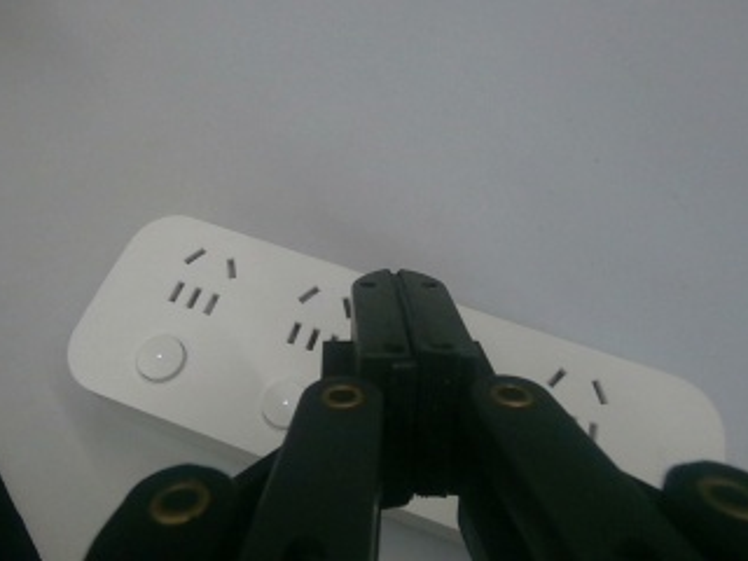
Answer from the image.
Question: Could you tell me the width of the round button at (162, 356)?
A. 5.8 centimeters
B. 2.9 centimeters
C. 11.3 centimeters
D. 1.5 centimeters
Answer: D

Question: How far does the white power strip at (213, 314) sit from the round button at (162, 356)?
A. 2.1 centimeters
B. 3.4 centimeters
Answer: A

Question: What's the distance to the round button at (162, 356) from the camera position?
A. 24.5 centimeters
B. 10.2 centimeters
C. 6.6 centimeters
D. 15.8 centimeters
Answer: D

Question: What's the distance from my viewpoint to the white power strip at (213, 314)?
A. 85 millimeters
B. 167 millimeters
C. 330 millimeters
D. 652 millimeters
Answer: B

